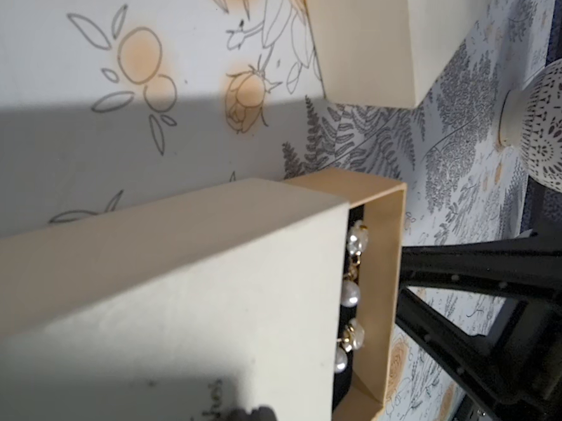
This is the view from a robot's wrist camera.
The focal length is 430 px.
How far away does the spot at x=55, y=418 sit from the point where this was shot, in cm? Approximately 6.0 centimeters.
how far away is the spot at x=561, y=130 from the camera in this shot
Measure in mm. 354 millimeters or so.
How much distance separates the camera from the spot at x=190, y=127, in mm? Estimated at 114 millimeters.
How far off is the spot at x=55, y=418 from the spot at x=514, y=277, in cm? Looks like 15.5 centimeters.
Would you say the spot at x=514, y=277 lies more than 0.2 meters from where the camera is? No.
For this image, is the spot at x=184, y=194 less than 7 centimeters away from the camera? No.
